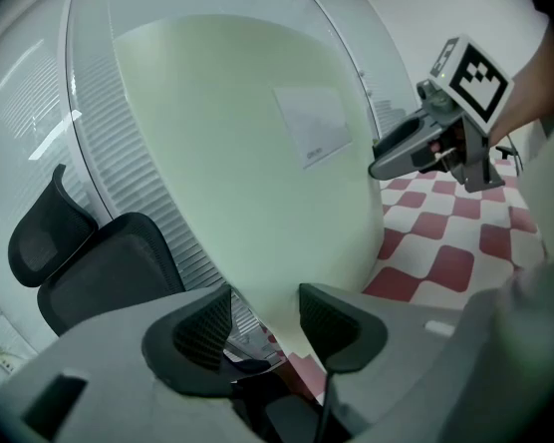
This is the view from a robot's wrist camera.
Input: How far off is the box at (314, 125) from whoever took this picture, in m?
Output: 0.106 m
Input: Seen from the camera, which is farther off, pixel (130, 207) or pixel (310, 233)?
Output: pixel (130, 207)
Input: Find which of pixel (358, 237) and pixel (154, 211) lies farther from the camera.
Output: pixel (154, 211)
